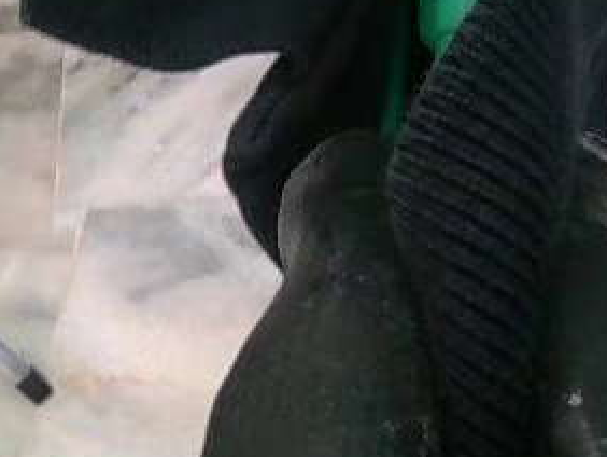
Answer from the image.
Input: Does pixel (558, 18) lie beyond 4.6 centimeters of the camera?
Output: Yes.
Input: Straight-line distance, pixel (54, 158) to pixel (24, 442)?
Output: 35.6 centimeters.
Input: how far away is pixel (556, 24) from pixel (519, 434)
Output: 3.0 centimeters.
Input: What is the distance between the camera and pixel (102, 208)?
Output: 105.8 centimeters.
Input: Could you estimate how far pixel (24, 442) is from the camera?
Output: 93.4 centimeters.
